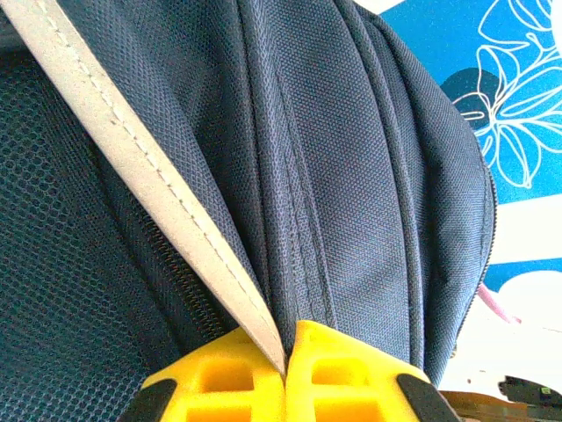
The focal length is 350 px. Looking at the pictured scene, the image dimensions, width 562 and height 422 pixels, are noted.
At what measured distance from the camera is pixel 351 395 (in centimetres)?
5.8

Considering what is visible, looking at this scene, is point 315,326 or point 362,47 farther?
point 362,47

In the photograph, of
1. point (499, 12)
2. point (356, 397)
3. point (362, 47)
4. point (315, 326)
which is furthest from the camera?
point (499, 12)

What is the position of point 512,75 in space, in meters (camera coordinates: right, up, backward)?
(0.390, 0.228, -0.577)

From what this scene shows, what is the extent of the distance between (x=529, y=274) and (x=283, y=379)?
804 millimetres

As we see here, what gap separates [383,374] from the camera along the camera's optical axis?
6.4cm

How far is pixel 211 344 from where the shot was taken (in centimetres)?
7.7

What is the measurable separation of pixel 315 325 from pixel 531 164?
696 mm

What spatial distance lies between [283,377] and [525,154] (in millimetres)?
711

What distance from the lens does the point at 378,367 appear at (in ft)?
0.22

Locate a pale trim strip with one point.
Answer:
(159, 185)

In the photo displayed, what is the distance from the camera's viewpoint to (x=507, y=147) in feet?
2.04

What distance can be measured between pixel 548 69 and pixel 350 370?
0.69 metres

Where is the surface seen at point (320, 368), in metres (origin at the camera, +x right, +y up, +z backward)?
(0.008, -0.032, -0.070)

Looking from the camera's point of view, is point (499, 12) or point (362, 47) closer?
point (362, 47)

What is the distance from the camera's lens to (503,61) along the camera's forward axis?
57.6cm

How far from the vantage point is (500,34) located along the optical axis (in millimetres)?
565

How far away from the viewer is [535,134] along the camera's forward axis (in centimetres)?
59.3
